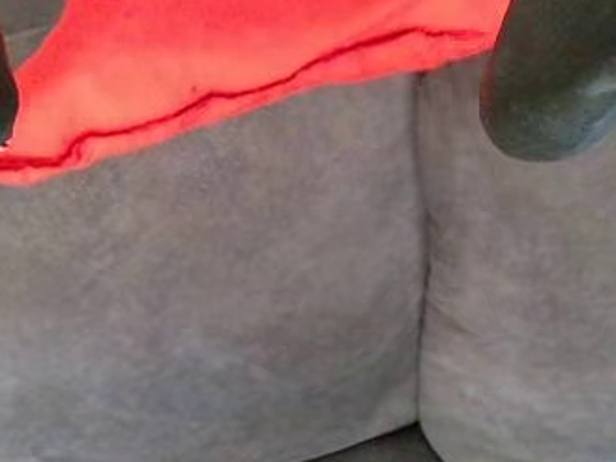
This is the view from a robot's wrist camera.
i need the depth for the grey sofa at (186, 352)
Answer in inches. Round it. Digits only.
22
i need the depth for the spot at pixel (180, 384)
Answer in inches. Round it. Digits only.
23
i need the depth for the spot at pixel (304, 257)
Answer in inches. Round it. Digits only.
20
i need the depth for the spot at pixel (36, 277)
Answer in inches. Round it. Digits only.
19
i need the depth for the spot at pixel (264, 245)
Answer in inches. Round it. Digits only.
20
